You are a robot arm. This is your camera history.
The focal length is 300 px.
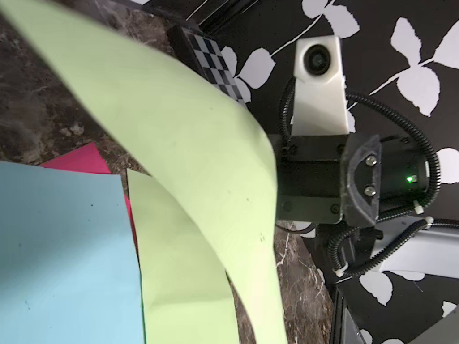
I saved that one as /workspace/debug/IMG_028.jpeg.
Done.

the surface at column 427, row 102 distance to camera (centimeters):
66
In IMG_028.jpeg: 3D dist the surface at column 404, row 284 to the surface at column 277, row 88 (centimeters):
59
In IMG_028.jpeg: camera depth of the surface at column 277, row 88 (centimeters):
77
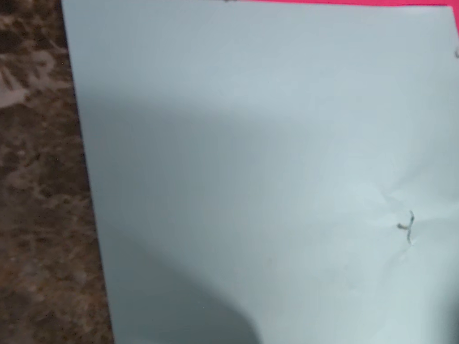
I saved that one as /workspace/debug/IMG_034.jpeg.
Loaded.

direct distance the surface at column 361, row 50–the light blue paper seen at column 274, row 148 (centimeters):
5
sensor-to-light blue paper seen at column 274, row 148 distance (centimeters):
10
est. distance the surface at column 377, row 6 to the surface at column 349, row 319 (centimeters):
11
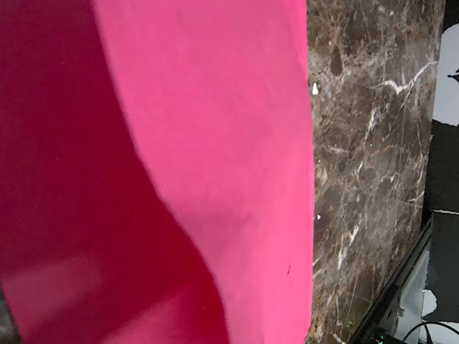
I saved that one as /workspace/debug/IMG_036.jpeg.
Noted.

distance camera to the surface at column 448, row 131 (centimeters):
47
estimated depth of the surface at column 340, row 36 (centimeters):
20
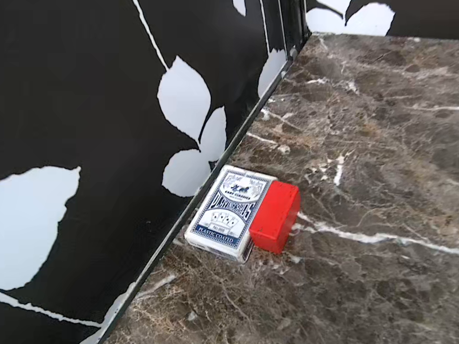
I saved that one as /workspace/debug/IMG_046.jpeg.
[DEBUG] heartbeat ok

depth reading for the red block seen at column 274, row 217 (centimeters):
27
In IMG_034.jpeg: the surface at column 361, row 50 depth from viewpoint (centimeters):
11
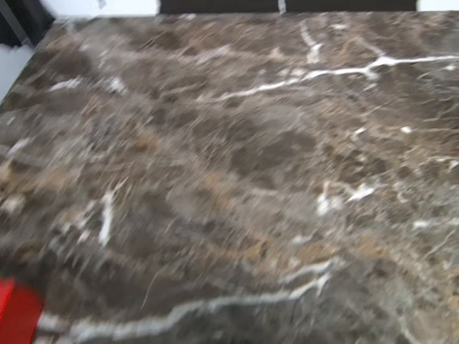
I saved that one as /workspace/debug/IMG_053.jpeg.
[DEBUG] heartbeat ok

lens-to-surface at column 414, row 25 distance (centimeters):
32
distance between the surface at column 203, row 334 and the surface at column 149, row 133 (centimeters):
16
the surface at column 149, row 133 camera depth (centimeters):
26
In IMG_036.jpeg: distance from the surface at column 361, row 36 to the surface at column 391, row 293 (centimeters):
29
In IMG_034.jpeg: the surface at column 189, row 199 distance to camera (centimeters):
9
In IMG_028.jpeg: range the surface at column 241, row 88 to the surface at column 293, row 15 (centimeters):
20
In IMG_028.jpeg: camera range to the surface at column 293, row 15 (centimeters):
72
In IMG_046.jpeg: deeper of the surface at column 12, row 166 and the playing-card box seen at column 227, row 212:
playing-card box seen at column 227, row 212
